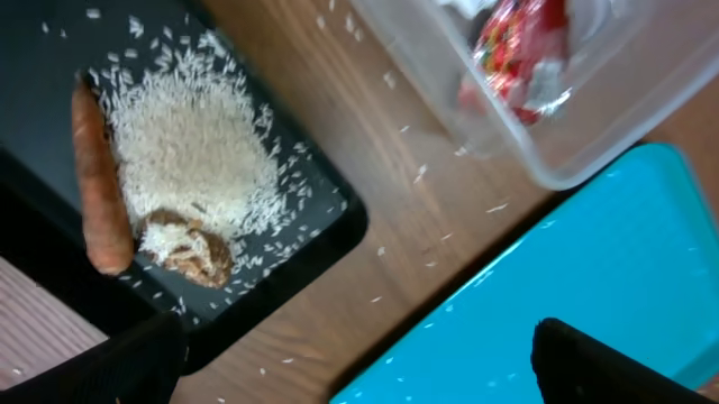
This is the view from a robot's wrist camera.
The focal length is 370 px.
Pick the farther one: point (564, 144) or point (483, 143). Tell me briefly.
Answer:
Farther: point (483, 143)
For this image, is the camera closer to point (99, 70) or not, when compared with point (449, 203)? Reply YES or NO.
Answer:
YES.
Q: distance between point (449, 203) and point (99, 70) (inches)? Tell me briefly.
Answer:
I'd say 10.4 in.
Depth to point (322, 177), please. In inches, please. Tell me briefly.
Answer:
Looks like 10.8 in.
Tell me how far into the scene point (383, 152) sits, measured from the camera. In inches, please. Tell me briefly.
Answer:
About 11.1 in from the camera.
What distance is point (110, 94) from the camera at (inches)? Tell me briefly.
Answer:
It's about 9.2 in away.
